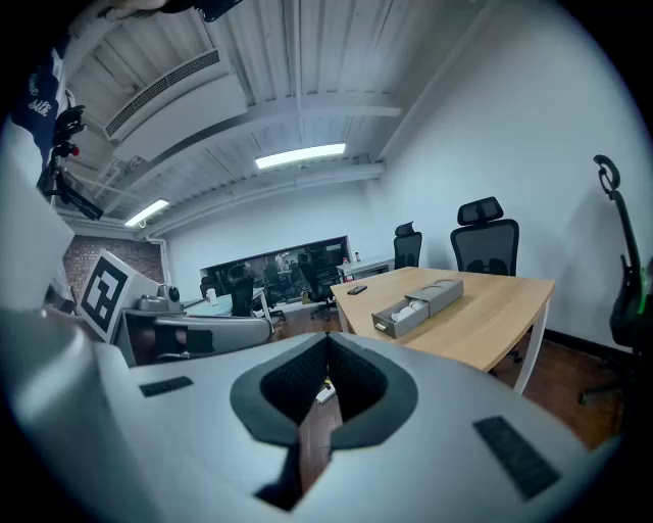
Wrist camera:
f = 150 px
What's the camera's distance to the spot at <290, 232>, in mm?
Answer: Depth: 3195 mm.
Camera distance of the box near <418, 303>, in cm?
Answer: The depth is 48.9 cm.
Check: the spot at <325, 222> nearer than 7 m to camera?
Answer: Yes.
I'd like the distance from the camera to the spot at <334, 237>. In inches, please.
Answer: The depth is 128.4 in.
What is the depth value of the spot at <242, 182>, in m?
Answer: Estimated at 2.801 m.
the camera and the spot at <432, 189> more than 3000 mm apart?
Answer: No.
